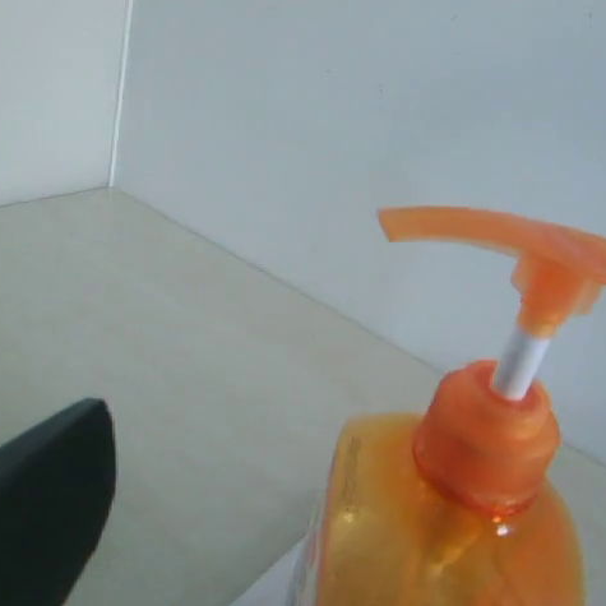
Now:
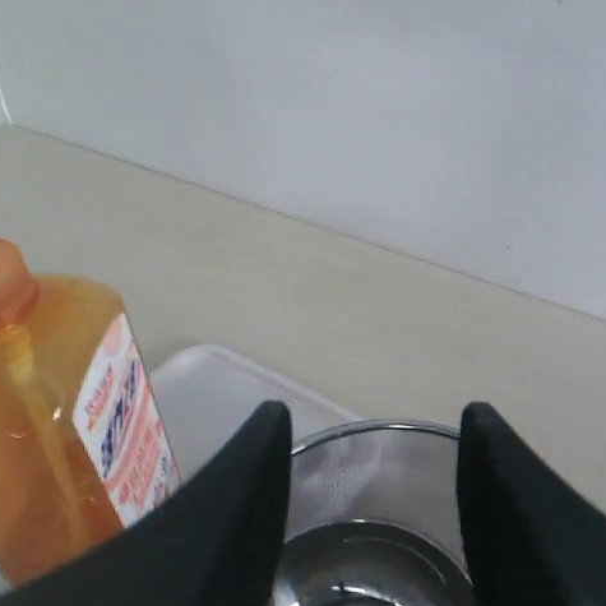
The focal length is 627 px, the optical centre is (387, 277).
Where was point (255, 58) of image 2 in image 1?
[461, 188]
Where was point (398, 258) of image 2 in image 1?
hidden
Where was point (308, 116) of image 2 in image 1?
[497, 259]
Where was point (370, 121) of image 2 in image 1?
hidden
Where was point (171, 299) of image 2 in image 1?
[305, 424]
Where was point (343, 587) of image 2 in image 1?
out of view
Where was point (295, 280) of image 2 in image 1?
hidden
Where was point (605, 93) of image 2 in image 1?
out of view
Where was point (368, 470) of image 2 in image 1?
out of view
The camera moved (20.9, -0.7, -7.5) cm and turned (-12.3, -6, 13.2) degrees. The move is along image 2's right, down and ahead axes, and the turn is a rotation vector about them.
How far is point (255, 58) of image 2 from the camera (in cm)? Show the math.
Same point in image 1: (461, 188)
Lens distortion: small
With the camera's turn undone = (461, 188) rotated by (12.3, 6, -13.2) degrees = (494, 18)
Parallax in x = 494 - 255 = 239 px
Pixels from centre = 494 - 387 = 107 px
Depth = (focal length * move right - pixels from centre * move ahead) / parallax = (627 * 20.9 - 107 * (-7.5)) / 239 = (13104.3 - (-802.5)) / 239 = 13906.8 / 239 = 58.2 cm
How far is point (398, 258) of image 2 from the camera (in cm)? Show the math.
Same point in image 1: hidden, so can't triangulate
Estimated depth ~ 67.1 cm
